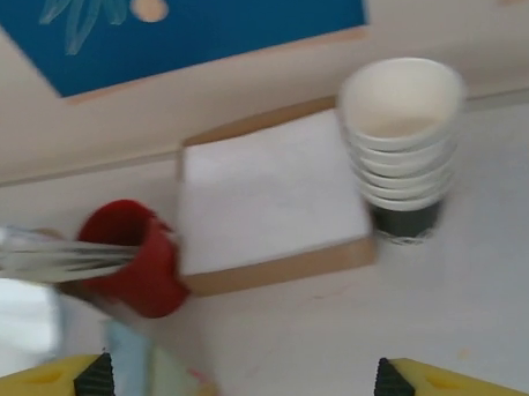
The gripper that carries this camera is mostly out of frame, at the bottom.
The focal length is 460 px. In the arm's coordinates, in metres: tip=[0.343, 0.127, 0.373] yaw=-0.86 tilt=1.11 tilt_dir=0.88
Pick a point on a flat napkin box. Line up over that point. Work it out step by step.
Flat napkin box: at (263, 193)
Where the gripper would land: below the picture
Gap right in the picture ~ -0.080 m
Gap up in the picture ~ 0.297 m
Picture right, in the arm's axes = (cos(yaw), sin(yaw)) = (cos(-0.86), sin(-0.86)) = (0.652, -0.758)
Picture up, in the arm's axes = (-sin(yaw), cos(yaw)) = (0.758, 0.652)
Move = gap right * picture right + gap up * picture up = -0.080 * (0.652, -0.758) + 0.297 * (0.758, 0.652) = (0.173, 0.254) m
New position = tip + move = (0.343, 0.127) + (0.173, 0.254) = (0.516, 0.381) m
Length of the move = sqrt(0.173**2 + 0.254**2) = 0.307 m
Lined up before moving (within 0.02 m)? 0.307 >= 0.02, so no
